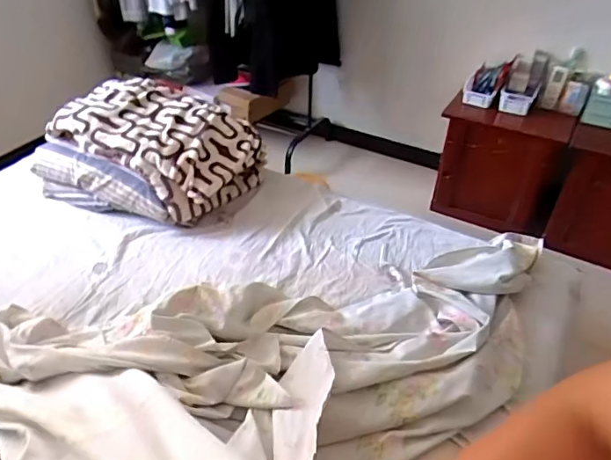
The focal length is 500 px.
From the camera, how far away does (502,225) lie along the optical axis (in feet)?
6.583

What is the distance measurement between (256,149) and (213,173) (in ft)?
0.566

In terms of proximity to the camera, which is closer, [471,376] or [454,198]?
[471,376]

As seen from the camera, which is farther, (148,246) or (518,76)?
(518,76)

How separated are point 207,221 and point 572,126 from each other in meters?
1.297

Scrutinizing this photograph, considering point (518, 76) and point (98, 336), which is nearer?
point (98, 336)

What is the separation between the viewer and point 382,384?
1.017 metres

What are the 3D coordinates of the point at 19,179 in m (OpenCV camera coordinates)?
(-0.916, -0.161, 1.590)

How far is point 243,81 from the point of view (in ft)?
7.734

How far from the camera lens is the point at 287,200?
5.600 ft

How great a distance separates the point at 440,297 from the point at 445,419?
305 millimetres

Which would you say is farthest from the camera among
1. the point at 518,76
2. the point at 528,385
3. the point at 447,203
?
the point at 447,203

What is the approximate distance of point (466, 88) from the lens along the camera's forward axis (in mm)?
1840

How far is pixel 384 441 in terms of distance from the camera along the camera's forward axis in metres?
0.969

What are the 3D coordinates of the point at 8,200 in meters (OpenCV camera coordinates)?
(-0.935, -0.094, 1.560)

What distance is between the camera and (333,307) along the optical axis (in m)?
1.231

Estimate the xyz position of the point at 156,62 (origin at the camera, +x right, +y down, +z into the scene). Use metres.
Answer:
(-0.728, -0.817, 2.423)

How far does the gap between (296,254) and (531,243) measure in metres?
0.649

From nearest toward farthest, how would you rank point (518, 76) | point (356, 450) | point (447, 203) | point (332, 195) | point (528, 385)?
point (356, 450) < point (528, 385) < point (332, 195) < point (518, 76) < point (447, 203)

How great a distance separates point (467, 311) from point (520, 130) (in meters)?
0.926

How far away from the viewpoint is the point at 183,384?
3.183 feet

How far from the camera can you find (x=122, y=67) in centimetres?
267.0

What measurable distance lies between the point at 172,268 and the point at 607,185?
4.785 feet
